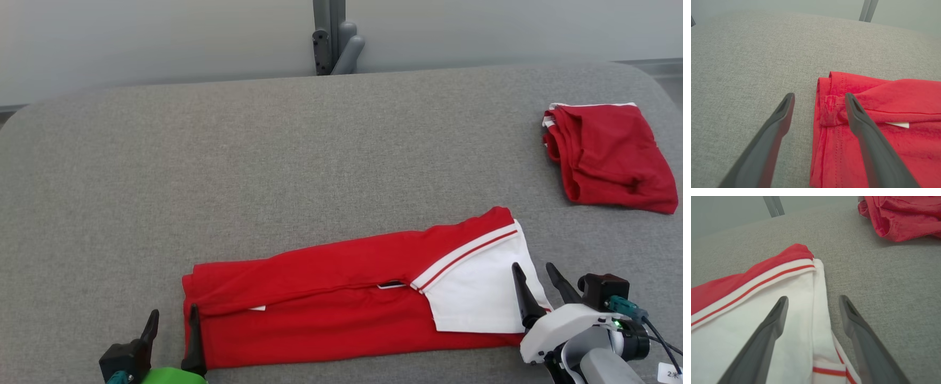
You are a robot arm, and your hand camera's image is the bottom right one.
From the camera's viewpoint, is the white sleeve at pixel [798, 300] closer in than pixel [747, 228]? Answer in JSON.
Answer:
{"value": true}
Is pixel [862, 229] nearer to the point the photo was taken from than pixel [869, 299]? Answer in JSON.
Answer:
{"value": false}
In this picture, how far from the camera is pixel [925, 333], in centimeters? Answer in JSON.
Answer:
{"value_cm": 11.2}
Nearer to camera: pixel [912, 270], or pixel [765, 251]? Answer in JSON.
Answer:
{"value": "pixel [912, 270]"}
